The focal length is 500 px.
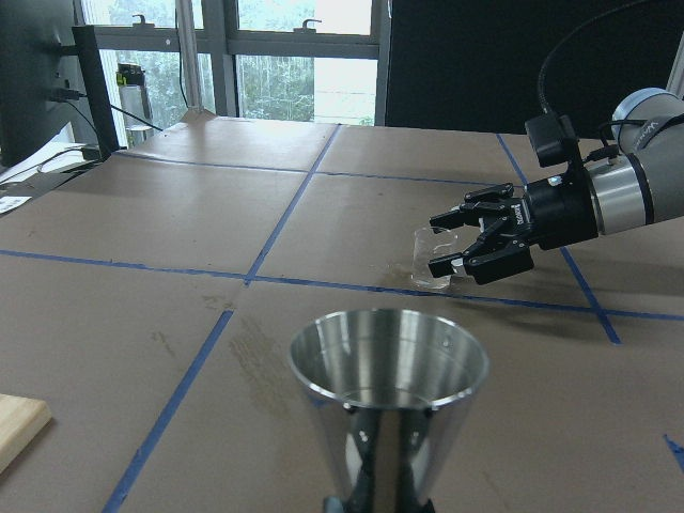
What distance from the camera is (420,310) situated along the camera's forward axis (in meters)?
0.539

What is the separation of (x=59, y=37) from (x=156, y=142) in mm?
262

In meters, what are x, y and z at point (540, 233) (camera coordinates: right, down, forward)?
(0.198, -0.026, 0.498)

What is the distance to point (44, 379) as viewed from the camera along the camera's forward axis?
0.429 meters

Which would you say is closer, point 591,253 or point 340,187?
point 591,253

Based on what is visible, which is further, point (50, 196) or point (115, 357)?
point (50, 196)

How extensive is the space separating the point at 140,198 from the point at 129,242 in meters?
0.158

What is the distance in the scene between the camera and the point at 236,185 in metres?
0.865

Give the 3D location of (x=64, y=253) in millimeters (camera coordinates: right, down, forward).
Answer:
(-352, -7, 629)

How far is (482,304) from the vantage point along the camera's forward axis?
55.4cm

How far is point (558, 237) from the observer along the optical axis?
0.500 metres

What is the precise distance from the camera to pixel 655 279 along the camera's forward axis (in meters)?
0.613

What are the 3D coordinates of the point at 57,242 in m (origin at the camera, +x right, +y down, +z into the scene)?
(-0.378, -0.023, 0.658)

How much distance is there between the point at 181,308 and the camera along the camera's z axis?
20.92 inches

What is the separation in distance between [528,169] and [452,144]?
0.677 feet

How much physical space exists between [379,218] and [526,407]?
0.401 meters

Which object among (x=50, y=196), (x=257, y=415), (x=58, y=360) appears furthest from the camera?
(x=50, y=196)

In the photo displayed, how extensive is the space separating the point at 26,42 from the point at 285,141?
0.510m

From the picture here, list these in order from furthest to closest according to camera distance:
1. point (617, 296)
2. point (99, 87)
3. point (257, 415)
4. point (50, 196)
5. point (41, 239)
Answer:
point (99, 87)
point (50, 196)
point (41, 239)
point (617, 296)
point (257, 415)

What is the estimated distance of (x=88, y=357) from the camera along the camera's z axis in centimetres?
45.6

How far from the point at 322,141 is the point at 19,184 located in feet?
2.013

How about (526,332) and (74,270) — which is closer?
(526,332)

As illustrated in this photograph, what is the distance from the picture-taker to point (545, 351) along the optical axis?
484 mm
